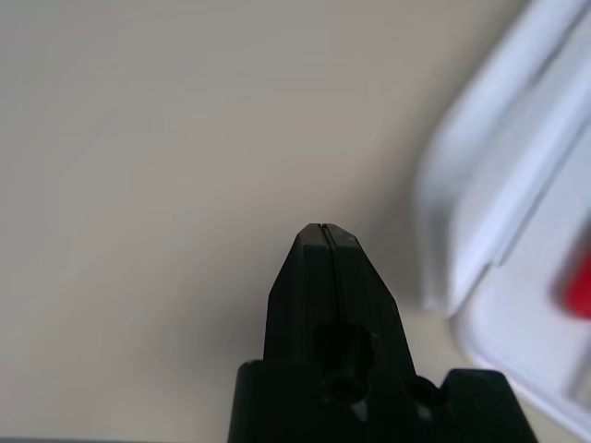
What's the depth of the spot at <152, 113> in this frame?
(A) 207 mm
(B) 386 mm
A
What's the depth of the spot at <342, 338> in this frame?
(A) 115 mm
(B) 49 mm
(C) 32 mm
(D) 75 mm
D
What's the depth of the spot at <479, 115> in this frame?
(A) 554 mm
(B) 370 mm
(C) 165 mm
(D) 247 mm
C
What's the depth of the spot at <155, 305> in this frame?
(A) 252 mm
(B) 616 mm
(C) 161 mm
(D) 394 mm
C
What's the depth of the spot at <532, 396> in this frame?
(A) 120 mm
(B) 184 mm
A
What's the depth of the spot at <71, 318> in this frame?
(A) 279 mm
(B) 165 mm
B
